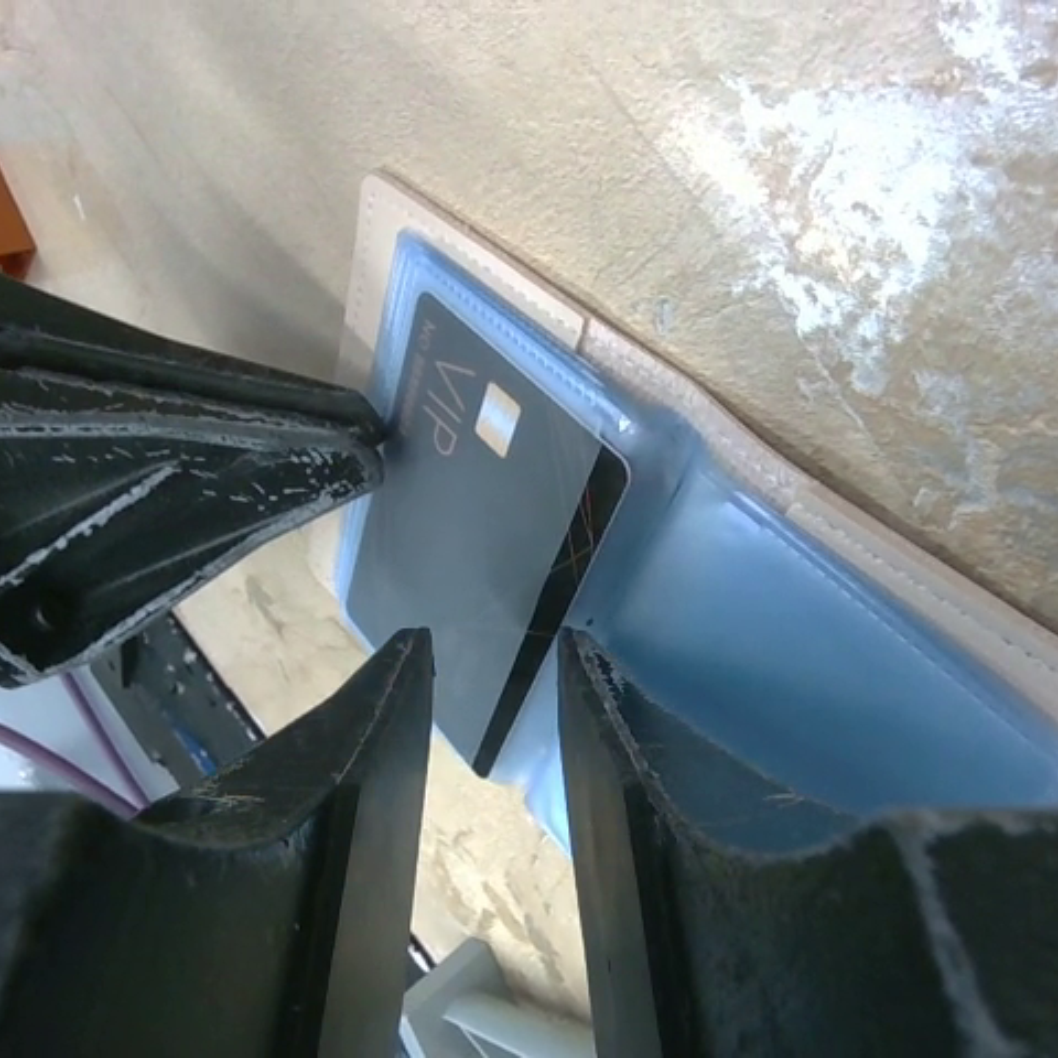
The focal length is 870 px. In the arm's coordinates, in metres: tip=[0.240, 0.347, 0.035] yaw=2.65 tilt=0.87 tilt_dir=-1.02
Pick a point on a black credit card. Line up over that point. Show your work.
Black credit card: pixel (492, 508)
Where the gripper would land: (536, 621)
Gap right in the picture: about -0.012 m
Gap up in the picture: about 0.018 m
Picture right, in the arm's axes = (cos(yaw), sin(yaw)) = (cos(2.65), sin(2.65)) = (-0.882, 0.472)
Picture up, in the arm's axes = (-sin(yaw), cos(yaw)) = (-0.472, -0.882)
Move = gap right * picture right + gap up * picture up = -0.012 * (-0.882, 0.472) + 0.018 * (-0.472, -0.882) = (0.002, -0.022) m
New position = tip + move = (0.240, 0.347) + (0.002, -0.022) = (0.242, 0.325) m
Distance to move = sqrt(0.002^2 + (-0.022)^2) = 0.022 m
Lined up to begin with (within 0.02 m)? 0.022 >= 0.02, so no
